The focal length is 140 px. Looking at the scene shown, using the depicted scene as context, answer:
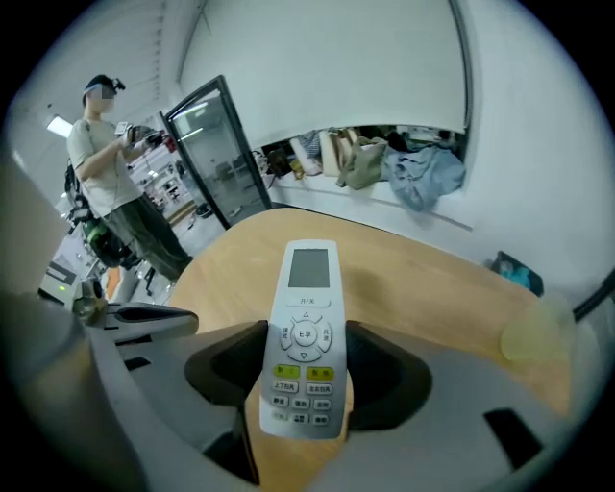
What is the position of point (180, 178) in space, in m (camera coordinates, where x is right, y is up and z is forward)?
(-2.338, 1.314, 2.005)

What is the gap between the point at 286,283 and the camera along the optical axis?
0.358 ft

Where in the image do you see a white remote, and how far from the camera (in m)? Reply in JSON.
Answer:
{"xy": [306, 327], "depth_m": 0.090}

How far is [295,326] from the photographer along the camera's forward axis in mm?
91

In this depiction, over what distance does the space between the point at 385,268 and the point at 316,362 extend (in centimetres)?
21.0

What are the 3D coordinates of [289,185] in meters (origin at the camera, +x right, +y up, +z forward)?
(-0.140, 0.482, 1.043)

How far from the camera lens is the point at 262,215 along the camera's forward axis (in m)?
0.484

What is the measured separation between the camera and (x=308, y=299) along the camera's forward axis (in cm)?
10.1

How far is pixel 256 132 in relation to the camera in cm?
110.8

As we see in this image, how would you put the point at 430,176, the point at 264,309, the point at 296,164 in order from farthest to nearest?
the point at 296,164
the point at 430,176
the point at 264,309

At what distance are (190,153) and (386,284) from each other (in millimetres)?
984

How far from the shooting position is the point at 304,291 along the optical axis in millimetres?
104

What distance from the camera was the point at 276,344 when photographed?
0.086 m

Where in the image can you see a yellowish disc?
(529, 334)

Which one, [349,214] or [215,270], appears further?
[349,214]

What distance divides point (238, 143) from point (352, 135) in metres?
0.597

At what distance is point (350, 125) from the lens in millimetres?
643

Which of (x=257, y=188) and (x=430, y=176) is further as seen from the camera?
(x=257, y=188)

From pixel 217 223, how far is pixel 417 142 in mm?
2130
